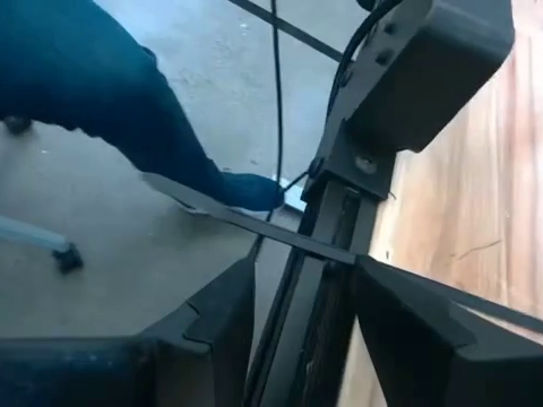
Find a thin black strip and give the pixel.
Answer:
(235,215)

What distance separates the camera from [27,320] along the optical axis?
2.278 ft

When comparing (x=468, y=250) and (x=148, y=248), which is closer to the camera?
(x=468, y=250)

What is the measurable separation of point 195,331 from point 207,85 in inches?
41.89

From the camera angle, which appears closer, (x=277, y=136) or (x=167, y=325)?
(x=167, y=325)

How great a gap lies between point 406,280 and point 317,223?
0.105 ft

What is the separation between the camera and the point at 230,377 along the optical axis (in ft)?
0.23

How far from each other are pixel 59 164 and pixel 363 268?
0.92 meters

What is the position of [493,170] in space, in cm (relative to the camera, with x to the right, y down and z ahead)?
(9.0, -1.4, 14.8)

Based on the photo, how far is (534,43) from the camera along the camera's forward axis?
0.22m

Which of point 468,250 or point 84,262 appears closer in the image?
point 468,250

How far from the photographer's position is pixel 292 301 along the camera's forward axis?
97 mm

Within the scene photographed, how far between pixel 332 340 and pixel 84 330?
0.76 metres

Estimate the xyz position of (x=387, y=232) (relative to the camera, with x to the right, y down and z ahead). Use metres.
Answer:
(0.037, 0.009, 0.117)

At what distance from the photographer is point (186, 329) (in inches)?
2.43

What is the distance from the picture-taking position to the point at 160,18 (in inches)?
43.38

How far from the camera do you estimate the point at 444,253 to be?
0.398ft

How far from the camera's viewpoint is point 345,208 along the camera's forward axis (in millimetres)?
115
